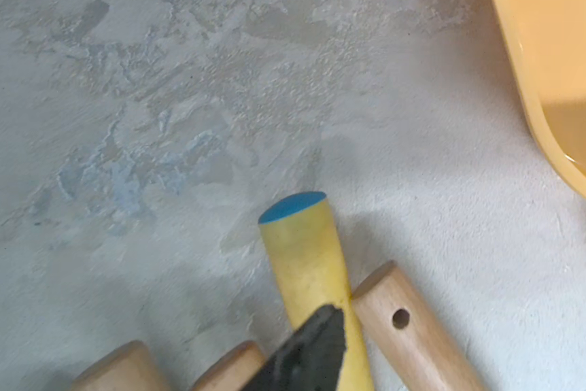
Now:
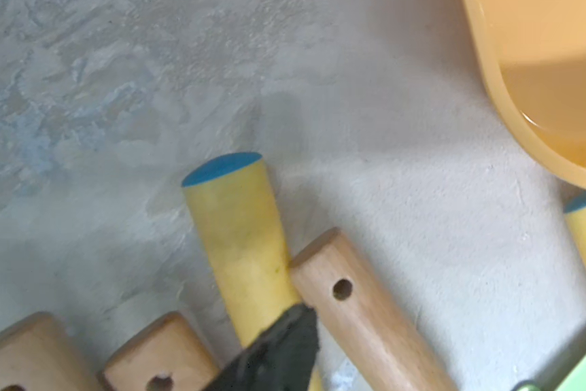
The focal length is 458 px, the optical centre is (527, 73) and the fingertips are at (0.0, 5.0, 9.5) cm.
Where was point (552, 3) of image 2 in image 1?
[585, 44]
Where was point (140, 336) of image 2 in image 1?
[221, 363]
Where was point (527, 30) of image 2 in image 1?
[564, 70]
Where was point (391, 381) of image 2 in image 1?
out of view
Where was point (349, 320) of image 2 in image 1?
[407, 348]
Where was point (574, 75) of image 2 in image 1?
out of view
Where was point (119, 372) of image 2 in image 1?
out of view
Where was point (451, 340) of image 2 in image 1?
[499, 371]
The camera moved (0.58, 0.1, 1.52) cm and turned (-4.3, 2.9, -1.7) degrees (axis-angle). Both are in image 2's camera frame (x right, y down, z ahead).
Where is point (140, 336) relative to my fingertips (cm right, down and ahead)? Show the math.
Same point in image 1: (221, 363)
Lens distortion: small
Corrected for the turn = (221, 363) rotated by (4.3, -2.9, 1.7) degrees = (193, 317)
Shift in x = 193 - 140 = 53 px
Pixels from centre = 193 - 527 = -334 px
Depth = (focal length * move right - pixels from centre * move ahead) / shift = (458 * 0.58 - (-334) * 1.52) / 53 = (265.64 - (-507.68)) / 53 = 773.32 / 53 = 14.6 cm
Right of the camera ~ -12.4 cm
Down from the camera ~ 7.9 cm
From the fingertips = (right, down, depth) - fingertips = (-12.4, 7.9, 14.6) - (0.0, 5.0, 9.5) = (-12.4, 2.9, 5.1) cm
Would the fingertips close on that exact spot? no
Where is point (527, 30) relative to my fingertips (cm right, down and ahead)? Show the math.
Same point in image 1: (564, 70)
Lens distortion: small, but non-square pixels can throw off triangulation
Depth ~ 20.8 cm
Right of the camera ~ 0.0 cm
Down from the camera ~ -1.8 cm
From the fingertips = (right, down, depth) - fingertips = (0.0, -1.8, 20.8) - (0.0, 5.0, 9.5) = (0.0, -6.8, 11.3) cm
Would the fingertips close on that exact spot? no
